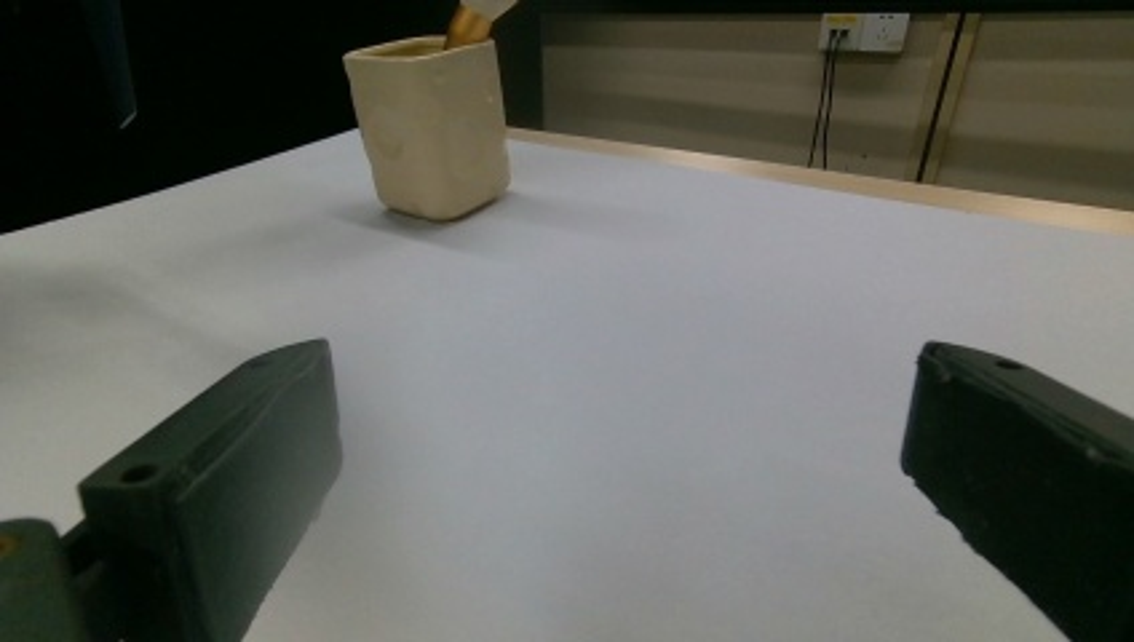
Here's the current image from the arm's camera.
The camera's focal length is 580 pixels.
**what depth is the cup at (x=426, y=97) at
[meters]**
About 0.355 meters.

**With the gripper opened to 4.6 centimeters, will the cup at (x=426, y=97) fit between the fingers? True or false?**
False.

